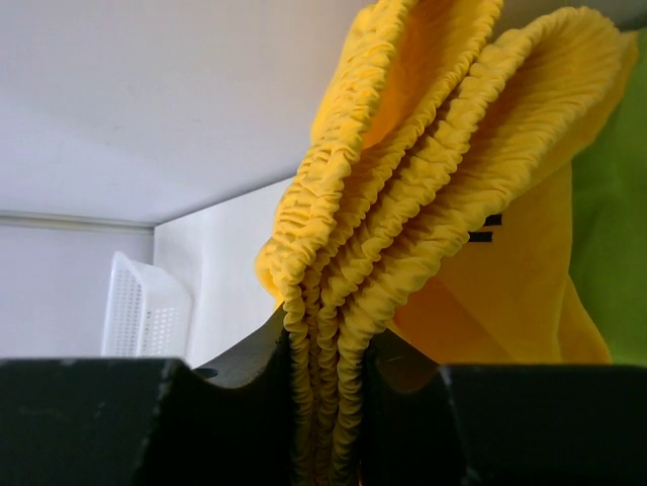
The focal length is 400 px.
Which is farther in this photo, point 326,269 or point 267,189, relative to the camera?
point 267,189

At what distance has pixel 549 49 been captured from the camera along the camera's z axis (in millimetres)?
102

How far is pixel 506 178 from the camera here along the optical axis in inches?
3.74

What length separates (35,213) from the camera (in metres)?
0.77

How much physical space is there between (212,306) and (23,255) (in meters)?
0.48

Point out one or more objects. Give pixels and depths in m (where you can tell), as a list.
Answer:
- lime green shorts [612,252]
- yellow shorts [436,152]: 0.097 m

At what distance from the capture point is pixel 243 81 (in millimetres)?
280

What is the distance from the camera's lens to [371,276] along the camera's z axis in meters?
0.10

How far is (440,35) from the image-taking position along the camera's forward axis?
10.5 cm

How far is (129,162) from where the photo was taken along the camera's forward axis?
0.46m

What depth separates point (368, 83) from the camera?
0.10 m

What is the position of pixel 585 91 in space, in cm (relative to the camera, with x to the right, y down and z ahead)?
(6.9, -4.1, 10.0)

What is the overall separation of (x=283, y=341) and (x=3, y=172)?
575mm

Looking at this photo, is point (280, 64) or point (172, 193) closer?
point (280, 64)

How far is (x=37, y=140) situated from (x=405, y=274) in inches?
17.01

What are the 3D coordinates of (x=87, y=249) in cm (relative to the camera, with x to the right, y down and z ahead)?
(-56.9, 0.1, 92.7)

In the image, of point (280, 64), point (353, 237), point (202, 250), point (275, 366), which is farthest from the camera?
point (202, 250)

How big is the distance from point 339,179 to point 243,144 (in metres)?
0.34
